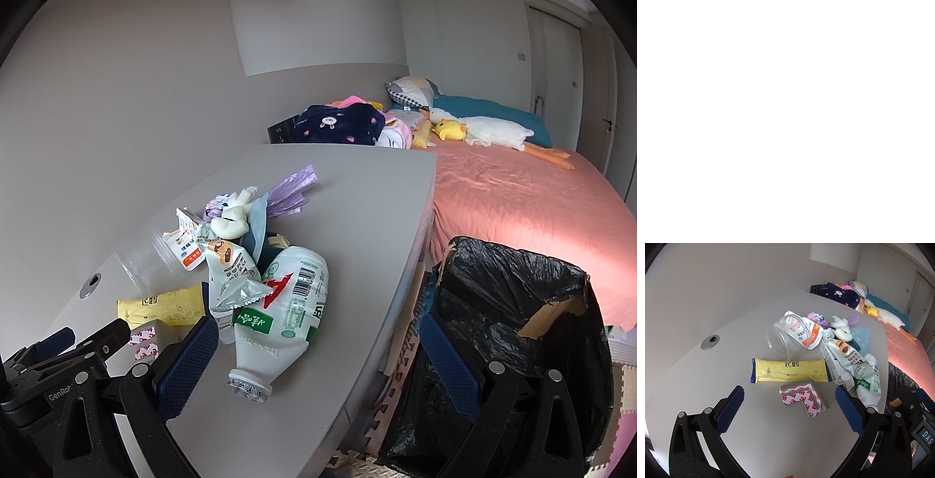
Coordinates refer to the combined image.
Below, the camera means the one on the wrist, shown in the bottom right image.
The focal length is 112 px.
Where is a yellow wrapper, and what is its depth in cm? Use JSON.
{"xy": [790, 370], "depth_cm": 18.8}
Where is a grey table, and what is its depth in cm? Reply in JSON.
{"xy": [699, 369], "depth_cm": 19.7}
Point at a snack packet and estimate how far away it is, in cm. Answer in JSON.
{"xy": [848, 353], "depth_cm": 20.0}
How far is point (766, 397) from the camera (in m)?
0.175
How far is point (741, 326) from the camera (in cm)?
30.9
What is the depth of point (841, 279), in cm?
99.3
